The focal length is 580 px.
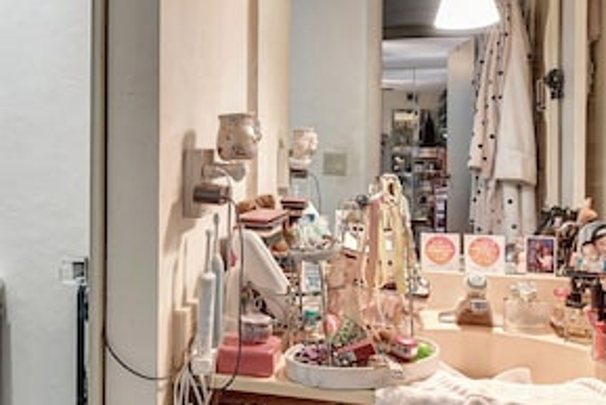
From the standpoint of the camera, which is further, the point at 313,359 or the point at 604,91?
the point at 604,91

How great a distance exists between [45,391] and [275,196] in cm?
85

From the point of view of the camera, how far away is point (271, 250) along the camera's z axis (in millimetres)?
1615

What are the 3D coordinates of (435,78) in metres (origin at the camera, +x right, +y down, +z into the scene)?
(0.40, -0.39, 1.82)

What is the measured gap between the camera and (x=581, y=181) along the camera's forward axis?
177 centimetres

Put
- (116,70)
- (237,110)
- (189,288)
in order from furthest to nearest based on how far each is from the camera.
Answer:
1. (237,110)
2. (189,288)
3. (116,70)

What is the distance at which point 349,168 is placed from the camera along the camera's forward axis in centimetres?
187

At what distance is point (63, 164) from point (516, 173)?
1.29 m

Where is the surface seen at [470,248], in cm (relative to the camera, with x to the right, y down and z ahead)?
(48, 12, 179)

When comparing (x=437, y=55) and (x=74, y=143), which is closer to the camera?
(x=74, y=143)

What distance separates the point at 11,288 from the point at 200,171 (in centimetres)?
52

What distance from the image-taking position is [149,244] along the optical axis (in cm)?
119

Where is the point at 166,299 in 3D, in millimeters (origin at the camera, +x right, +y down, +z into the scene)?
(-299, 202, 1251)

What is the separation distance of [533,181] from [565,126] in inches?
7.1

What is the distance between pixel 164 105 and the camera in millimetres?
1173

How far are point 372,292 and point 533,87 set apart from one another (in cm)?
81

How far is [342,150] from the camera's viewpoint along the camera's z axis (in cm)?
186

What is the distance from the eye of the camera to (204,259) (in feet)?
4.90

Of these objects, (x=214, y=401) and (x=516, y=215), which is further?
(x=516, y=215)

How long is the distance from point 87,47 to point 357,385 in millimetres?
932

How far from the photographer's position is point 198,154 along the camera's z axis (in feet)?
4.43

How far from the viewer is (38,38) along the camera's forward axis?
1.22 metres

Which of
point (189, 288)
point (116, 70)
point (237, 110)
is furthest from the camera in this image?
point (237, 110)
